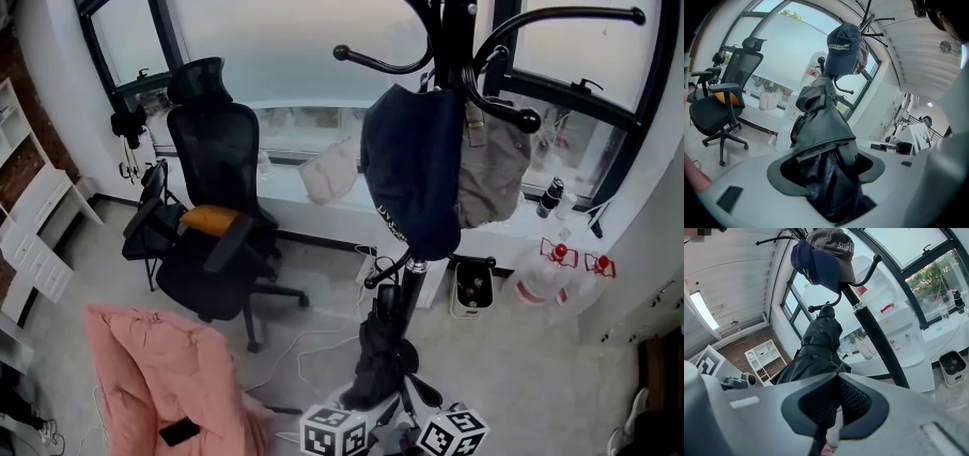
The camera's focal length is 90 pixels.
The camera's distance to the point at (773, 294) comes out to 7 feet.
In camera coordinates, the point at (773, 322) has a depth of 9 feet.
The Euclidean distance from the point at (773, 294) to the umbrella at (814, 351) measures 9 feet.
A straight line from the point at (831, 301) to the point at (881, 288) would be 3 feet long.
